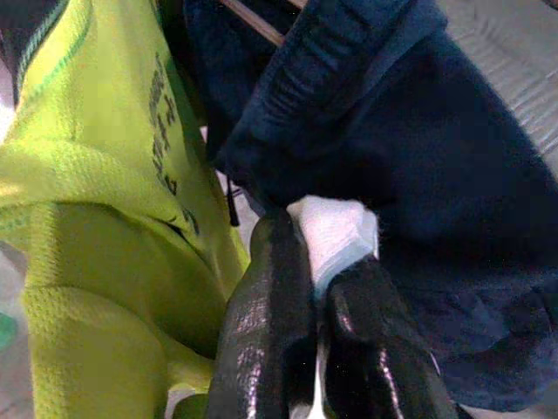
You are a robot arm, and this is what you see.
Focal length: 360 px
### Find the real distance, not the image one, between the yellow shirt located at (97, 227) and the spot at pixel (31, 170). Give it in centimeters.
About 2.1 cm, straight-line.

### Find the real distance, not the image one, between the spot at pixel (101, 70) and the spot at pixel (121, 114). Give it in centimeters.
About 1.5 cm, straight-line.

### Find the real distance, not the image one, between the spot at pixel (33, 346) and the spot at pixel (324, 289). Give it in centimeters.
About 5.8 cm, straight-line.

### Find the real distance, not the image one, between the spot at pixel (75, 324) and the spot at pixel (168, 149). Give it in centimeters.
About 11.1 cm, straight-line.

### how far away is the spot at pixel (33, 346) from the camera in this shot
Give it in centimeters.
Looks like 6.9 cm.

